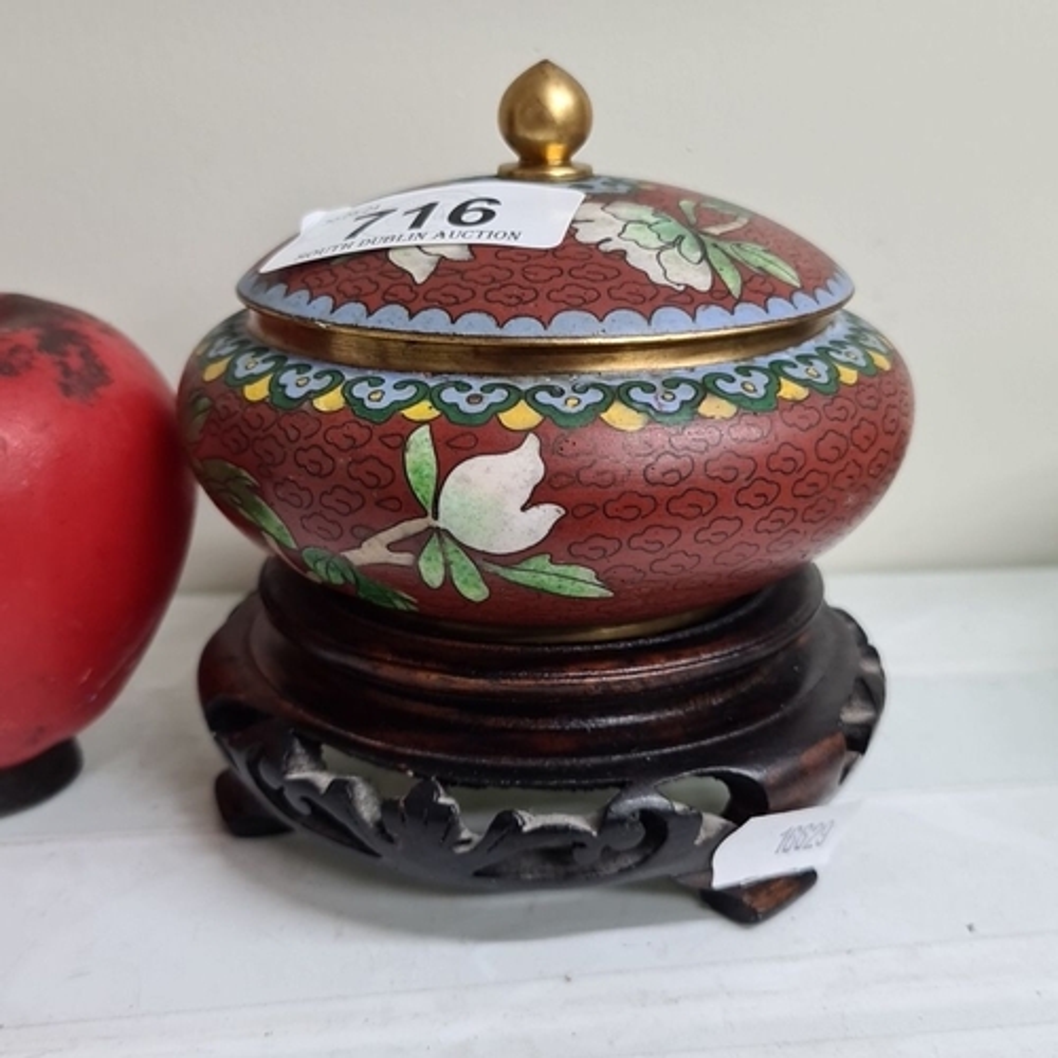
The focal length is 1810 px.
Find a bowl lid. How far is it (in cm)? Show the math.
Location: (538, 254)
Edge pixels: (242, 280), (826, 254)
Apparent size = sqrt((826 - 242)^2 + (280 - 254)^2) = 585 px
Physical size ≈ 10.6 cm
Distance = focal length * physical size / apparent size = 1810 * 10.6 / 585 = 32.8 cm
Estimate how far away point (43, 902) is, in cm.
35.5
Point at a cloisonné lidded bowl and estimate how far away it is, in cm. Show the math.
Location: (549, 394)
Edge pixels: (180, 394), (910, 394)
Apparent size = 910 - 180 = 730 px
Physical size ≈ 12.9 cm
Distance = focal length * physical size / apparent size = 1810 * 12.9 / 730 = 32.0 cm
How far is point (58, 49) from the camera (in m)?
0.442
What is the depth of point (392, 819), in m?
0.326
